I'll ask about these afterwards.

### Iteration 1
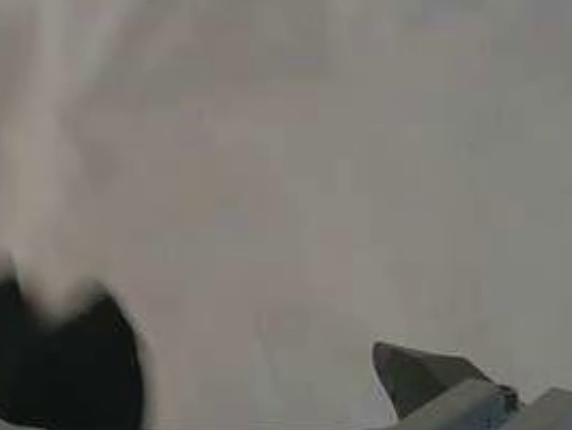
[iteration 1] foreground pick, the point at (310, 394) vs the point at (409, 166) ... the point at (310, 394)
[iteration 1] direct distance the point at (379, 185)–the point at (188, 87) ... 3 inches

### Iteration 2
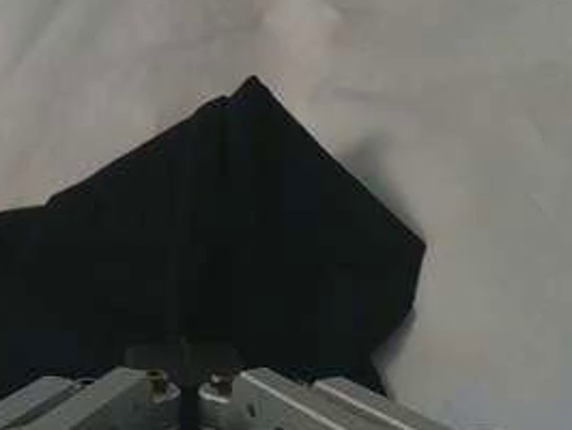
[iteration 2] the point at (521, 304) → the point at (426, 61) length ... 4 inches
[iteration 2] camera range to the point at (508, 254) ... 10 inches
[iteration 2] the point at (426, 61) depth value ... 12 inches
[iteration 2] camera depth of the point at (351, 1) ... 13 inches
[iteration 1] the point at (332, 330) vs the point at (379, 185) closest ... the point at (332, 330)
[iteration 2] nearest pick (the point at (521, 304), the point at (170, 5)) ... the point at (521, 304)
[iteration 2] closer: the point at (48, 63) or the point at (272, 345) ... the point at (272, 345)
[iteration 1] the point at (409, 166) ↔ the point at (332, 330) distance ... 3 inches
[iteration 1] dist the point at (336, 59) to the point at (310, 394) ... 6 inches
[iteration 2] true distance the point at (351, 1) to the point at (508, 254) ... 5 inches
